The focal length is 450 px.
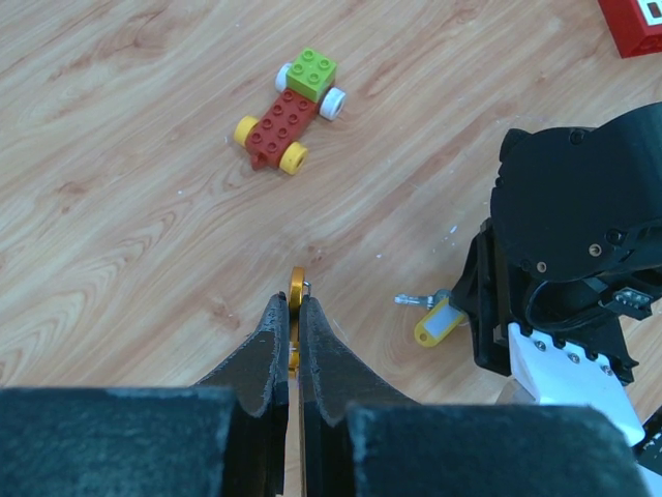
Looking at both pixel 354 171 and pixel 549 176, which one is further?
pixel 354 171

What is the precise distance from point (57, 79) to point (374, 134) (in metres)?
0.310

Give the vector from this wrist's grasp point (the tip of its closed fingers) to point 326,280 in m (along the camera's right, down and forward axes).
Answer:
(0.008, 0.008, 0.231)

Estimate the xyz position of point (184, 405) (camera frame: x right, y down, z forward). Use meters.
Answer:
(-0.011, 0.012, 0.033)

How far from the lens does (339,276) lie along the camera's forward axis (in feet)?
1.252

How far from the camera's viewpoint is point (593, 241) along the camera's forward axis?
6.22 inches

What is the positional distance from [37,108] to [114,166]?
10.1 centimetres

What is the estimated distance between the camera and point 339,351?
9.6cm

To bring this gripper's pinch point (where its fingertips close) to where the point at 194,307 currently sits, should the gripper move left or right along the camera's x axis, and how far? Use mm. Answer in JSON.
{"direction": "left", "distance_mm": 102}

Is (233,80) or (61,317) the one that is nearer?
(61,317)

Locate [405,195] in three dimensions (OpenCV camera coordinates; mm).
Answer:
(66, -47, 403)

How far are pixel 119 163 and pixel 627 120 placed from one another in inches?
14.99

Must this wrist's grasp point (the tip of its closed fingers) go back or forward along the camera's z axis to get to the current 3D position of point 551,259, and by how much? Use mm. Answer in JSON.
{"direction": "forward", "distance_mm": 21}

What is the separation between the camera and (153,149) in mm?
401

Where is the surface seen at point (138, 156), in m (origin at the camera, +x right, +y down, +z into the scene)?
(-0.177, -0.084, 0.398)

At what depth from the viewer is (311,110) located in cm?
38.8

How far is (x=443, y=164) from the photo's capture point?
413mm

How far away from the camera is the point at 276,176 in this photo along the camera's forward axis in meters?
0.401

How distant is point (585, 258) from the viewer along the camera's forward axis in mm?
160

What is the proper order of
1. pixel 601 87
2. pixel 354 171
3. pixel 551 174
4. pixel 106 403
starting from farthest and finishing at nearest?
pixel 601 87 → pixel 354 171 → pixel 551 174 → pixel 106 403

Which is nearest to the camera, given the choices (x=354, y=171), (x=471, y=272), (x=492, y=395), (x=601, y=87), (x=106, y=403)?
(x=106, y=403)

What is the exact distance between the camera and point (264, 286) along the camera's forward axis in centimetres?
37.6

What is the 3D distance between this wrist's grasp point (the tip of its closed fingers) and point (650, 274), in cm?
17.6

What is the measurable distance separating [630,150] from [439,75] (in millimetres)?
318

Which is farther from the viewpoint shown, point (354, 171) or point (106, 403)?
point (354, 171)

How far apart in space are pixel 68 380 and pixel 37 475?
383mm

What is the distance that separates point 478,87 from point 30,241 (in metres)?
0.434
